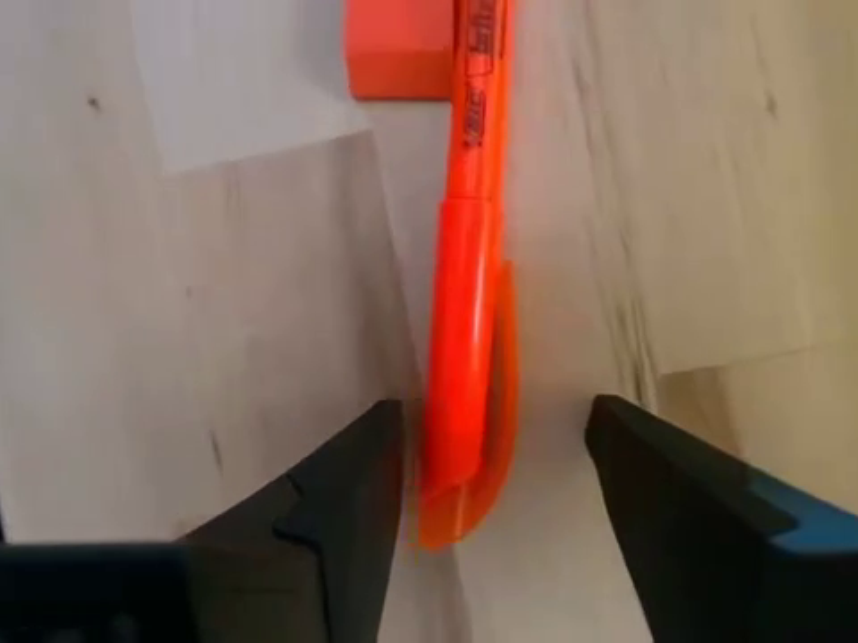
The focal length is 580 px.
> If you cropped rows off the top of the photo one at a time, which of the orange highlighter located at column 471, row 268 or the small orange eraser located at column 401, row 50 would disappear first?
the small orange eraser
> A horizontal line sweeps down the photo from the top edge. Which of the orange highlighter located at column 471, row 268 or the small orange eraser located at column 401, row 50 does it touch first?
the small orange eraser
